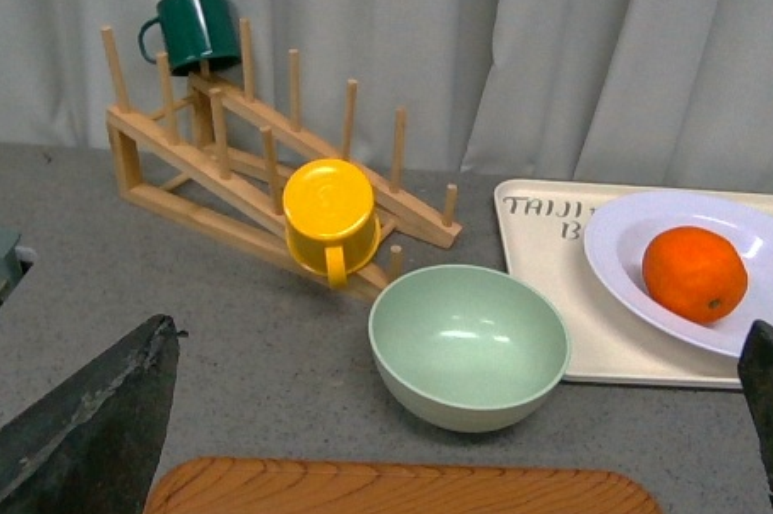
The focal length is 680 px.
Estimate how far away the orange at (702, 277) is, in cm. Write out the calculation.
Physical size ≈ 7.9 cm
Opposite edges: (650, 243), (737, 301)
Apparent size = sqrt((737 - 650)^2 + (301 - 243)^2) = 105 px
Distance = focal length * physical size / apparent size = 680 * 7.9 / 105 = 51.2 cm
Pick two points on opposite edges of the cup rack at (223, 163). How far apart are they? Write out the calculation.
Physical size ≈ 16.7 cm
Opposite edges: (231, 244), (300, 86)
Apparent size = sqrt((300 - 231)^2 + (244 - 86)^2) = 172 px
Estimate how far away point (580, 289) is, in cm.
59.5
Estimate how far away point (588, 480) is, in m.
0.422
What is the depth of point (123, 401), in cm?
8.1
